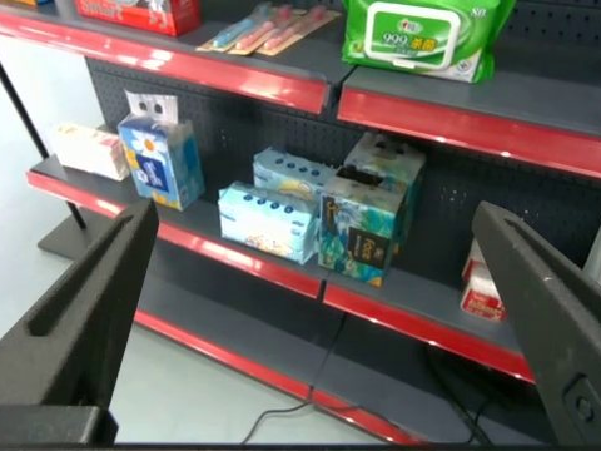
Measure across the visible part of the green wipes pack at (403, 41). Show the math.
Real span ≈ 18.7 cm
Edges: (346, 41), (493, 41)
Apparent span = 493 − 346 = 147 px
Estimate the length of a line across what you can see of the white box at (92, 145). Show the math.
Real span ≈ 10.9 cm
Edges: (86, 170), (97, 129)
Apparent span = √((97 − 86)² + (170 − 129)²) = 42 px
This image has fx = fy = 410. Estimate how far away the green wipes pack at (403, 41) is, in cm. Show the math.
Distance from the camera = focal length × real span / apparent span = 410 × 18.7 / 147 = 52.2 cm
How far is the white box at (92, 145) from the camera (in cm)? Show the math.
Distance from the camera = focal length × real span / apparent span = 410 × 10.9 / 42 = 106.4 cm
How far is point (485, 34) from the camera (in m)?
0.494
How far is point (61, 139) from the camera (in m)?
1.002
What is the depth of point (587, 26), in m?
0.613
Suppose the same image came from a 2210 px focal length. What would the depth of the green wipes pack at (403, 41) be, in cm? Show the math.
Distance from the camera = focal length × real span / apparent span = 2210 × 18.7 / 147 = 281.1 cm
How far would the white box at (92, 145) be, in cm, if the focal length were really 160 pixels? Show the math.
Distance from the camera = focal length × real span / apparent span = 160 × 10.9 / 42 = 41.5 cm
